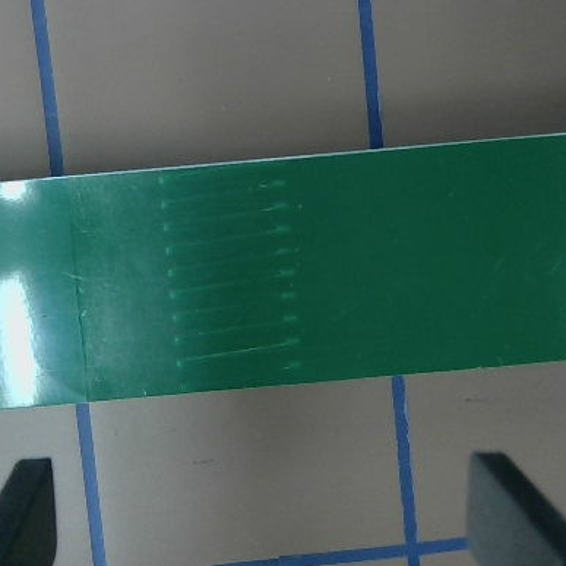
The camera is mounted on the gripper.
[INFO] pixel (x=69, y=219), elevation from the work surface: 6.8 cm
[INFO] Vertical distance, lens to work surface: 51.0 cm
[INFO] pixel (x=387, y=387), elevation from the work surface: 0.0 cm
